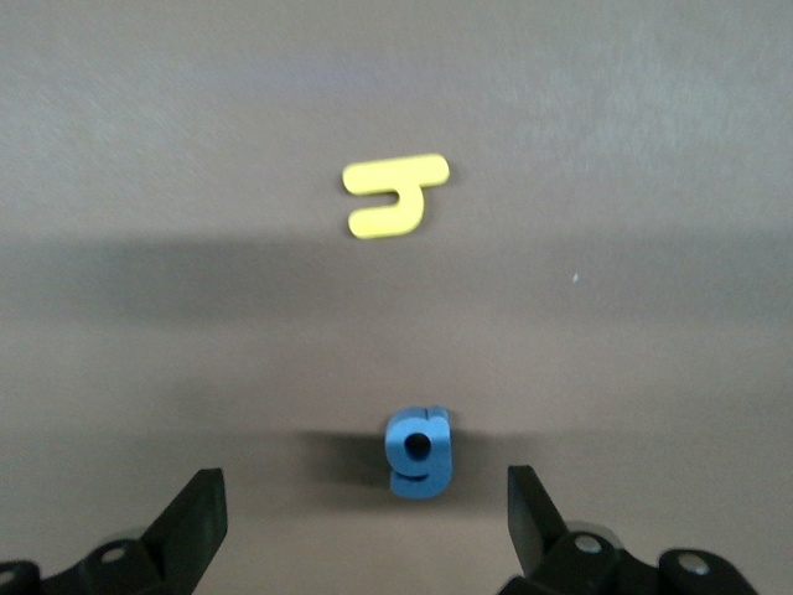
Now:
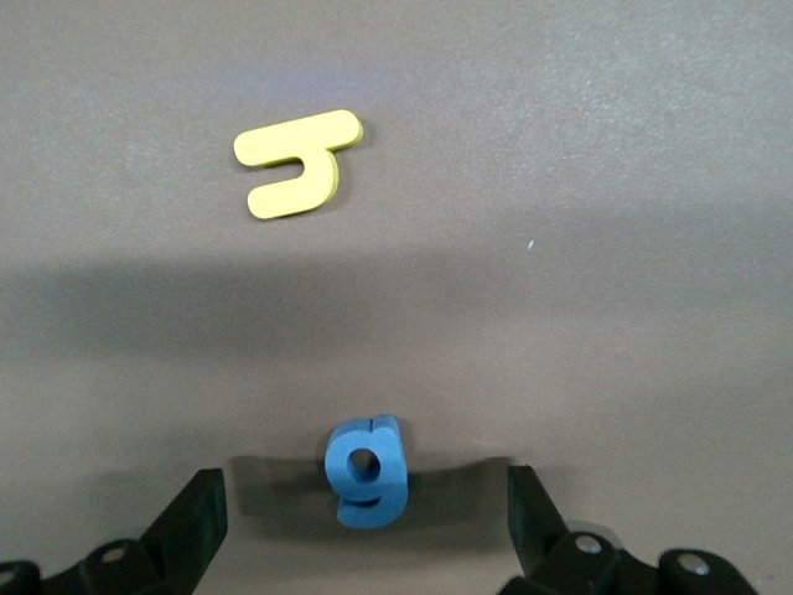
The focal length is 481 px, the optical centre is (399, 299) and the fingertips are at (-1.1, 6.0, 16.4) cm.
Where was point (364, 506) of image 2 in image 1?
[414, 480]
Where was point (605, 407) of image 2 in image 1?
[630, 402]
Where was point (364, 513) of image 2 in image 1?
[414, 486]
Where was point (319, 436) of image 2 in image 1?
[381, 418]
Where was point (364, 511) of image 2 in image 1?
[414, 484]
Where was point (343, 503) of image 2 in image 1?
[396, 476]
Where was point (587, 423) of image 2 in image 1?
[613, 416]
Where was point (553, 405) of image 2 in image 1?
[585, 399]
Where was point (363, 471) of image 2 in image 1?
[416, 450]
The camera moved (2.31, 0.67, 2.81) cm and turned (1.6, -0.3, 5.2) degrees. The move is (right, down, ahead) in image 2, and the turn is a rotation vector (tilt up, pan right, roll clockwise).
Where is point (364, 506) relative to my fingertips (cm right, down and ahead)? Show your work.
Same point in image 1: (414, 480)
Lens distortion: small
With the camera's turn undone = (414, 480) rotated by (-1.6, 0.3, -5.2) degrees = (434, 493)
Shift in x = 434 - 364 = 70 px
Pixels from centre = 434 - 399 = 35 px
Depth = (focal length * move right - pixels from centre * move ahead) / shift = (481 * 2.31 - 35 * 2.81) / 70 = (1111.11 - 98.35) / 70 = 1012.76 / 70 = 14.5 cm
Right of the camera = (x - centre x) * depth / focal length = (364 - 399) * 14.5 / 481 = -1.1 cm
Down from the camera = (y - centre y) * depth / focal length = (506 - 299) * 14.5 / 481 = 6.2 cm
Offset = (right, down, depth) - fingertips = (-1.1, 6.2, 14.5) - (-1.1, 6.0, 16.4) = (0.0, 0.2, -1.9) cm
If I closed now, would that point be between the fingertips? yes
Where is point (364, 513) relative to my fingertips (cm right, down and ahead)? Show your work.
Same point in image 1: (414, 486)
Lens distortion: small
With the camera's turn undone = (414, 486) rotated by (-1.6, 0.3, -5.2) degrees = (434, 499)
Shift in x = 434 - 364 = 70 px
Pixels from centre = 434 - 399 = 35 px
Depth = (focal length * move right - pixels from centre * move ahead) / shift = (481 * 2.31 - 35 * 2.81) / 70 = (1111.11 - 98.35) / 70 = 1012.76 / 70 = 14.5 cm
Right of the camera = (x - centre x) * depth / focal length = (364 - 399) * 14.5 / 481 = -1.1 cm
Down from the camera = (y - centre y) * depth / focal length = (513 - 299) * 14.5 / 481 = 6.5 cm
Offset = (right, down, depth) - fingertips = (-1.1, 6.5, 14.5) - (-1.1, 6.0, 16.4) = (0.0, 0.5, -1.9) cm
If I closed now, would that point be between the fingertips? yes
